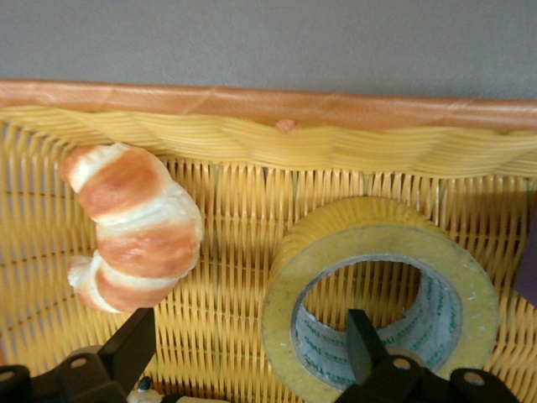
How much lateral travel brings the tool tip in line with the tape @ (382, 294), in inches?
3.2 inches to the right to line up with the tape @ (382, 294).
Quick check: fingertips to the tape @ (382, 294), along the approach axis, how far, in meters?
Around 0.043 meters to go.
